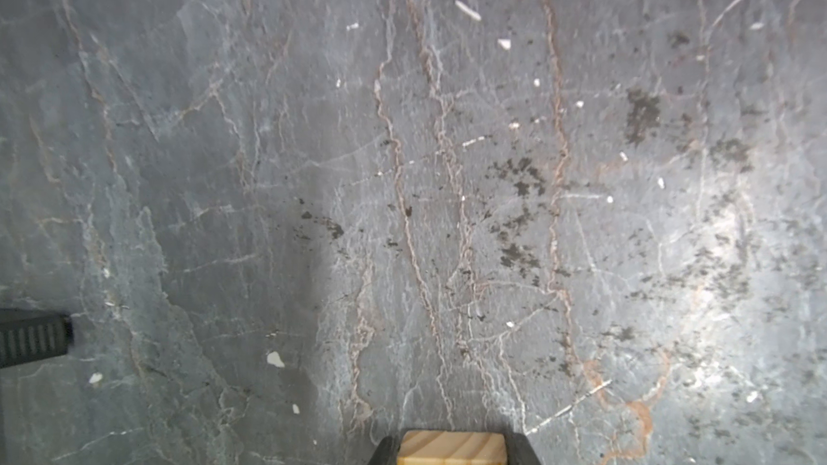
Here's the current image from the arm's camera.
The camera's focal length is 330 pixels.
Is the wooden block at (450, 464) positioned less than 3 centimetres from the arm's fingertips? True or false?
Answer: True
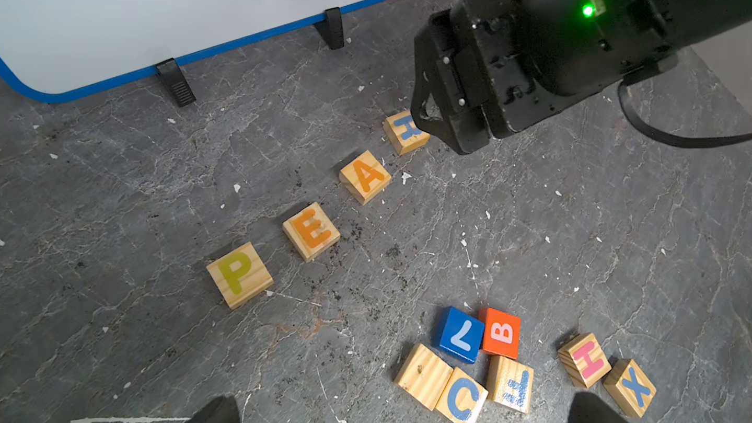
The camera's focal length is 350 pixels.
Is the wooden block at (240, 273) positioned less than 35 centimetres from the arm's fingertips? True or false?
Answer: True
